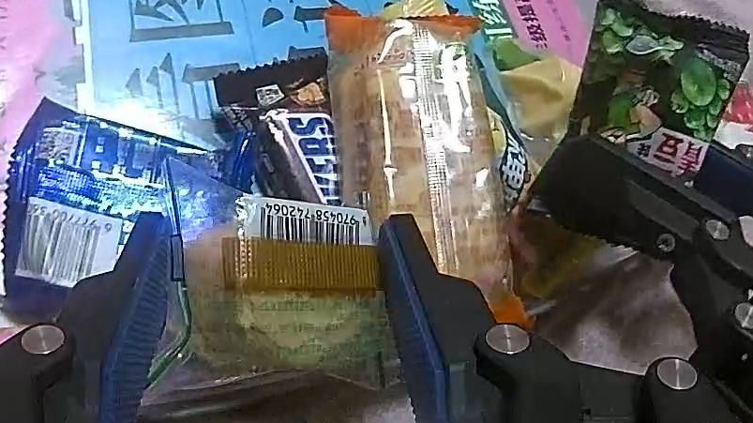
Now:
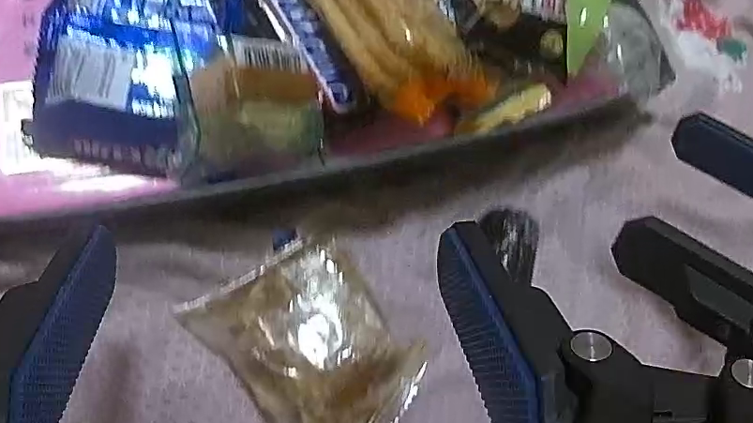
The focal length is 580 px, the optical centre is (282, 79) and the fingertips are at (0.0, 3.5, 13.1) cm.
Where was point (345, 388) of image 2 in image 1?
out of view
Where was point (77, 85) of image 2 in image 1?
[52, 263]
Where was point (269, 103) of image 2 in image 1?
[287, 296]
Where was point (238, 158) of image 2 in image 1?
[244, 362]
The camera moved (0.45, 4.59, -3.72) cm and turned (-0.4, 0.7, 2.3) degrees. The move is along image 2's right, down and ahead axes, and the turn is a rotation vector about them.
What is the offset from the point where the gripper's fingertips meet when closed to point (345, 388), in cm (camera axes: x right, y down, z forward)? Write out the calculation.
Same point in image 1: out of view, so can't triangulate
Depth by eye ~ 14.7 cm
Right of the camera ~ 1.8 cm
Down from the camera ~ 8.8 cm
Offset = (right, down, depth) - fingertips = (1.8, 8.8, 14.7) - (0.0, 3.5, 13.1) = (1.8, 5.3, 1.6) cm
Between the fingers? no
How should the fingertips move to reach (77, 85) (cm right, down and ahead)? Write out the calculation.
Same point in image 1: (52, 263)
Lens distortion: too large to triangulate
Depth by eye ~ 16.9 cm
Right of the camera ~ -6.2 cm
Down from the camera ~ 0.2 cm
Offset = (right, down, depth) - fingertips = (-6.2, 0.2, 16.9) - (0.0, 3.5, 13.1) = (-6.2, -3.3, 3.8) cm
Between the fingers? no
